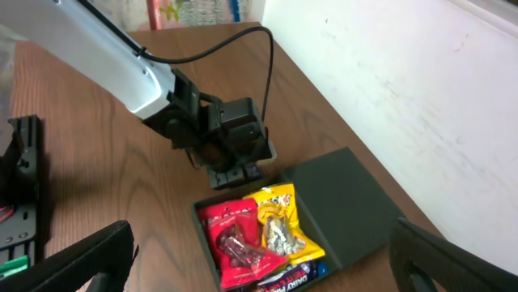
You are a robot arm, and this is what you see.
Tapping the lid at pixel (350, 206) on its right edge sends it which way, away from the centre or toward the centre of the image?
toward the centre
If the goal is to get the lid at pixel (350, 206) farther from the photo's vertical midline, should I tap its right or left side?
left
